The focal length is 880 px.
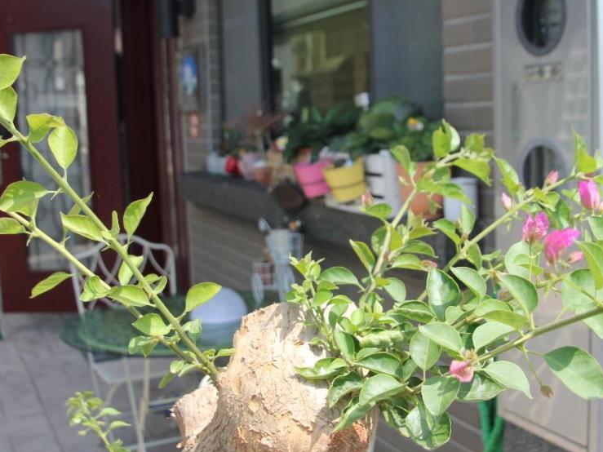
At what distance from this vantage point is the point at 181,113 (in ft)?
19.1

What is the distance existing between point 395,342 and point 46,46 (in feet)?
20.8

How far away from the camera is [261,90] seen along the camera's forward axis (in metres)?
4.61

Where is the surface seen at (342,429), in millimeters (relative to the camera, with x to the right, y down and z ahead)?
(44, 215, 943)

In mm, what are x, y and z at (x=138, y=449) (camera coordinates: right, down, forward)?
(-680, 934, 3810)

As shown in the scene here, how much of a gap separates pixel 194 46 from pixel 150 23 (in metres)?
2.12

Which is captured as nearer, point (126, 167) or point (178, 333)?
point (178, 333)

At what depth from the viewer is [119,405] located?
16.4 ft

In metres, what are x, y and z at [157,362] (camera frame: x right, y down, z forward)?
(-0.68, 0.65, 4.28)

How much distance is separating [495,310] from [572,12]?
1.34 metres

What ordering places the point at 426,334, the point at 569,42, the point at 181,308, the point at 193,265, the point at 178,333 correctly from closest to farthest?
the point at 426,334
the point at 178,333
the point at 569,42
the point at 181,308
the point at 193,265

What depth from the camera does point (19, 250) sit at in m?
6.73

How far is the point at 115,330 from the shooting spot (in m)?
3.54

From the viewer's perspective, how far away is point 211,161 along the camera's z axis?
506 cm

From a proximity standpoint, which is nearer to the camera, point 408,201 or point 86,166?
point 408,201

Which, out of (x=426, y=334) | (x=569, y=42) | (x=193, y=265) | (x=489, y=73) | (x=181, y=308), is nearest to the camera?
(x=426, y=334)

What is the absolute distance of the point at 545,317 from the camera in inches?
81.9

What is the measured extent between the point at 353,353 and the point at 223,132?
13.9 feet

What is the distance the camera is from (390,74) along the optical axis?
3.40 metres

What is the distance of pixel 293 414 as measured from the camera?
93 cm

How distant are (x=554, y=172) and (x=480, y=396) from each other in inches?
18.2

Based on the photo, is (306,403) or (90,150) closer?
(306,403)

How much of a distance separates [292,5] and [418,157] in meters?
1.97
